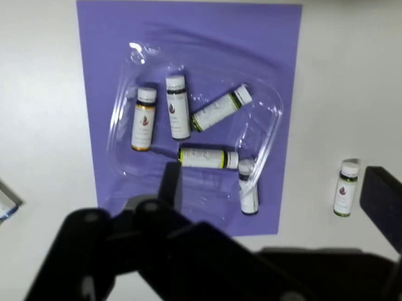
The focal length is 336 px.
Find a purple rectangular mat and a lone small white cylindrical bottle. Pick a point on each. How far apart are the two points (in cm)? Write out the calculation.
Purple rectangular mat: at (191, 13), depth ≈ 39.1 cm
Lone small white cylindrical bottle: at (345, 188), depth ≈ 46.6 cm
Gap across the image ≈ 30.1 cm
Depth gap = 46.6 − 39.1 = 7.5 cm
Straight-line distance = √(gap across the image² + depth gap²) = √(30.1² + 7.5²) = 31.0 cm
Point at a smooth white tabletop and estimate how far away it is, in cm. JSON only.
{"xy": [396, 86], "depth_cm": 44.5}
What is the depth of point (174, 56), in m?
0.41
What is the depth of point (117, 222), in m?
0.11
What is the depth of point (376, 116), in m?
0.46
